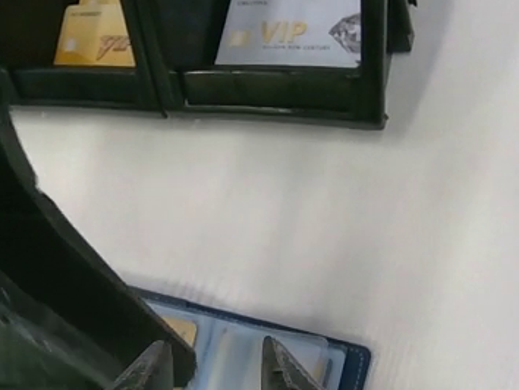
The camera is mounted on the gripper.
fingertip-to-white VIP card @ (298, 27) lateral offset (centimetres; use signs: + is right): +4.0
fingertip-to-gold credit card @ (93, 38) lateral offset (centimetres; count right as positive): -8.5
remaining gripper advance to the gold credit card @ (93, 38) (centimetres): 27.4
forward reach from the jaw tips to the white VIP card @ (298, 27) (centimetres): 21.9
